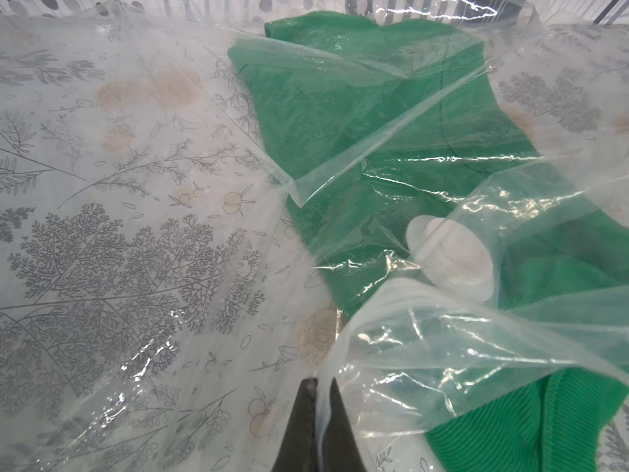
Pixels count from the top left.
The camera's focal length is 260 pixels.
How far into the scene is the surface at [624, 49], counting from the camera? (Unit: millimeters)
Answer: about 263 millimeters
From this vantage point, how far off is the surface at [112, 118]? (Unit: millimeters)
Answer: about 188 millimeters
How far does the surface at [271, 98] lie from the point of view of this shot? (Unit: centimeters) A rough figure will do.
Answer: about 21 centimeters
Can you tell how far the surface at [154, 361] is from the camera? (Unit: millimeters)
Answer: about 135 millimeters
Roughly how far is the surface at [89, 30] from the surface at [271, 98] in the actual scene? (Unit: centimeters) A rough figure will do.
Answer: about 17 centimeters
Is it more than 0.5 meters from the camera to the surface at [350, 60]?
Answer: no
